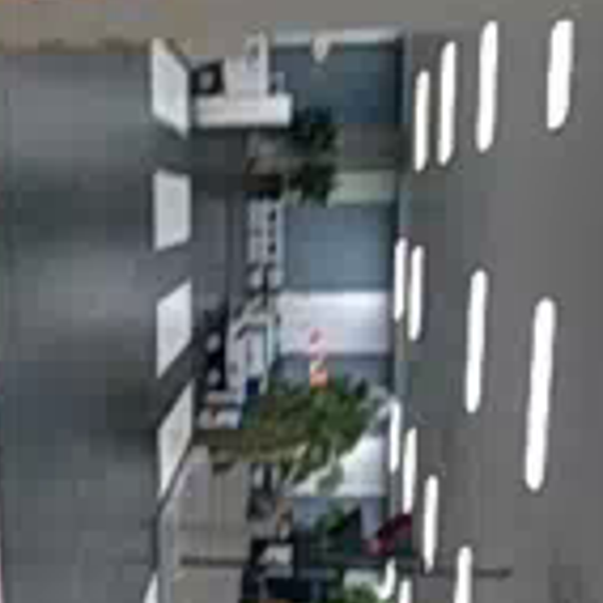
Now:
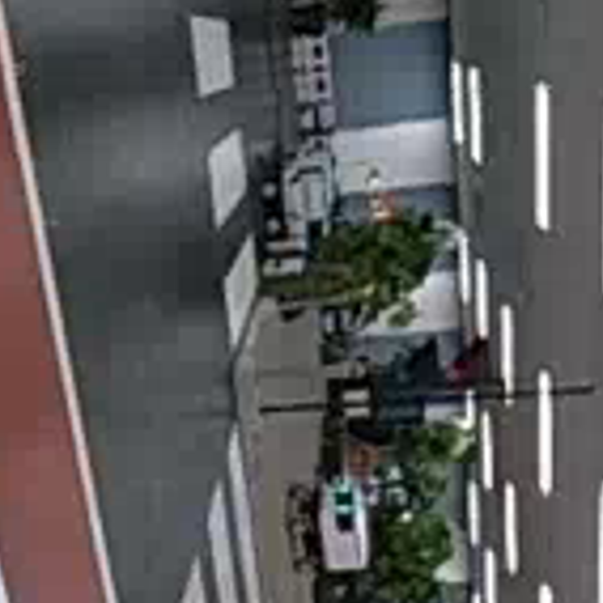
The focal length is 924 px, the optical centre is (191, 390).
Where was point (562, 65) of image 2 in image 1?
[499, 260]
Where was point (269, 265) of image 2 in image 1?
[205, 415]
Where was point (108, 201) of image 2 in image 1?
[53, 339]
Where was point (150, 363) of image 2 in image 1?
[76, 505]
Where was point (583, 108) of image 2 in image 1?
[516, 301]
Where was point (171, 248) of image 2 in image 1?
[111, 389]
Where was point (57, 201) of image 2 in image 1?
[3, 338]
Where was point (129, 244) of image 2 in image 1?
[70, 385]
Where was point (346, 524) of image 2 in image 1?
out of view
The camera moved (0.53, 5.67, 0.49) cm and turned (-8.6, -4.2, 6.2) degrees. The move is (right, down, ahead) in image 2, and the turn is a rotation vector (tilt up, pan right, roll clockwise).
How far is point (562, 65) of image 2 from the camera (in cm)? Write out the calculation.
Same point in image 1: (499, 260)
Lens distortion: small
Without the rotation = (499, 260) rotated by (8.6, 4.2, -6.2) degrees = (564, 70)
Shift in y = 70 - 65 = 5 px, too small to triangulate
Depth by eye ≈ 736.0 cm
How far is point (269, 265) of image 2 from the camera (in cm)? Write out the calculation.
Same point in image 1: (205, 415)
Lens distortion: small
Without the rotation = (205, 415) rotated by (8.6, 4.2, -6.2) degrees = (268, 270)
Shift in y = 270 - 265 = 5 px, too small to triangulate
Depth by eye ≈ 938.5 cm
